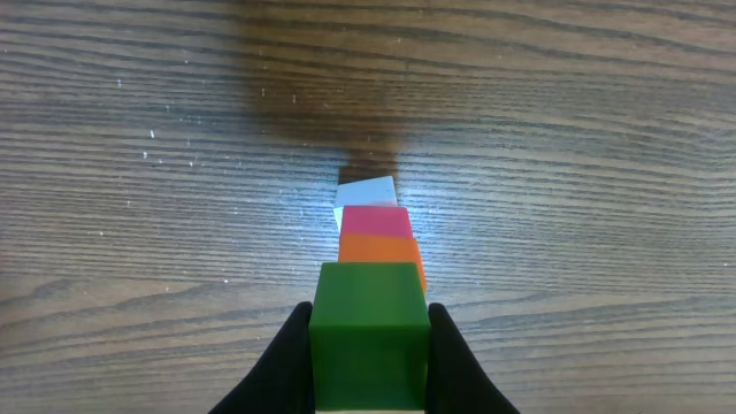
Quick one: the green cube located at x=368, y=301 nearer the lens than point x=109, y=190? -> yes
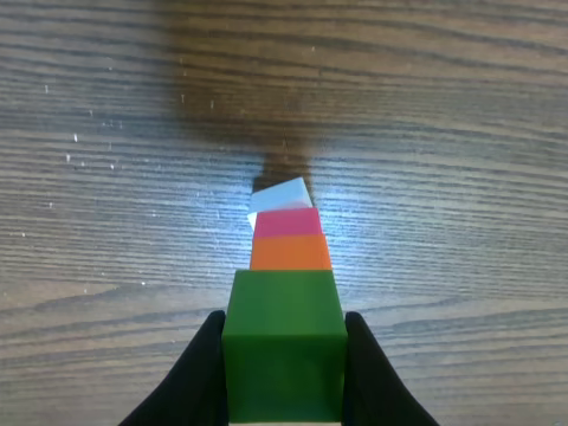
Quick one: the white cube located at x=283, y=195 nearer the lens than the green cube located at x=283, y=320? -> no
